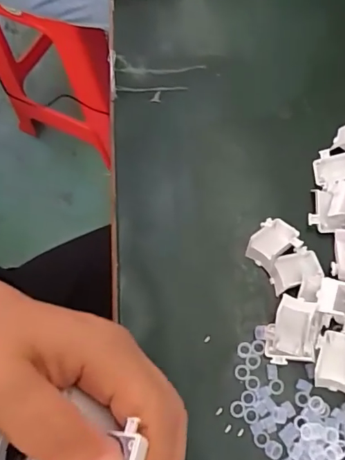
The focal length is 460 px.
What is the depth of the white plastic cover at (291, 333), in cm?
27.2
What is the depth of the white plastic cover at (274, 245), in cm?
29.8
